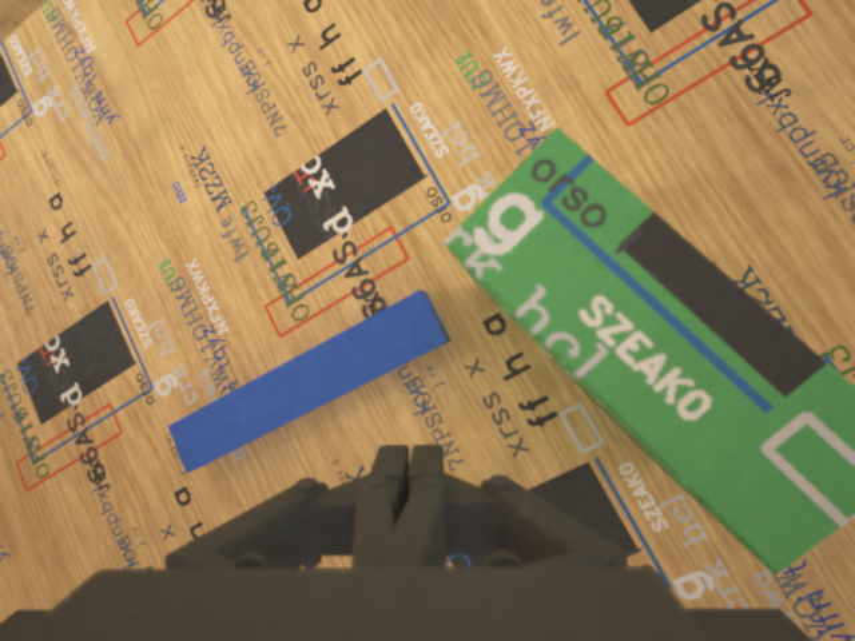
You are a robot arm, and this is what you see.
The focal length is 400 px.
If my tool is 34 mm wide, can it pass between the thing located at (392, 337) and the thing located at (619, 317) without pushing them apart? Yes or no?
No.

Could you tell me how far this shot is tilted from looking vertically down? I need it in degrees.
12

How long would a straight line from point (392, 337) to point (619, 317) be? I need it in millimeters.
86

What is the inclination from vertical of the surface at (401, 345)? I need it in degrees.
90

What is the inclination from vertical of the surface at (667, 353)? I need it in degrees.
90

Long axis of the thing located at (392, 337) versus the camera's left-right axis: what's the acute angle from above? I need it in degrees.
27

